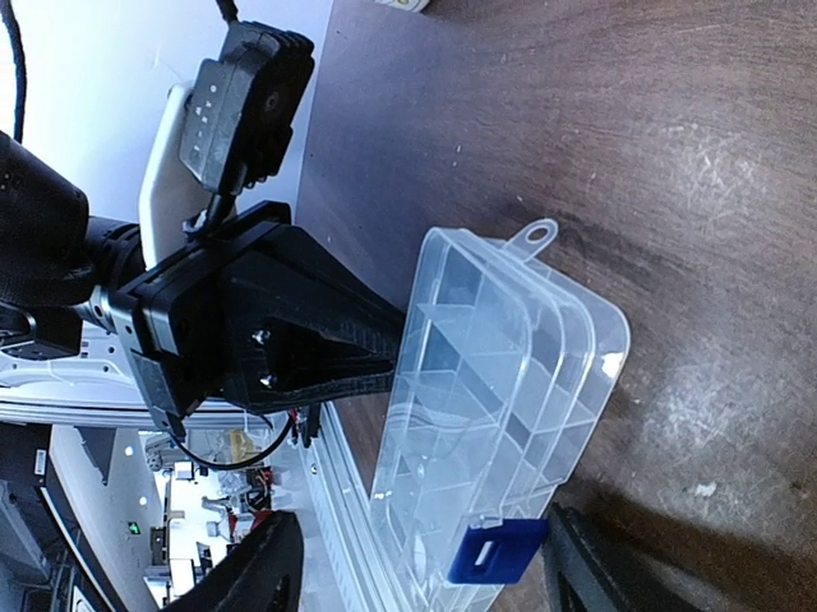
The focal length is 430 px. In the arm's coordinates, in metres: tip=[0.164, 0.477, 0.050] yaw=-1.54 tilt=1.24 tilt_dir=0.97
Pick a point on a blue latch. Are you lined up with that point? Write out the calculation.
Blue latch: pixel (494, 555)
Where the gripper would land if it went straight down: (494, 521)
Error right in the picture ≈ 0.009 m
Error up in the picture ≈ -0.006 m
Picture right, in the arm's axes = (cos(yaw), sin(yaw)) = (cos(-1.54), sin(-1.54)) = (0.031, -1.000)
Picture up, in the arm's axes = (-sin(yaw), cos(yaw)) = (1.000, 0.031)
Move = error right × picture right + error up × picture up = 0.009 × (0.031, -1.000) + (-0.006) × (1.000, 0.031) = (-0.006, -0.009) m
New position = tip + move = (0.164, 0.477) + (-0.006, -0.009) = (0.158, 0.468) m
Distance to move = √((-0.006)² + (-0.009)²) = 0.011 m
Lined up (within 0.02 m)? 0.011 < 0.02, so yes
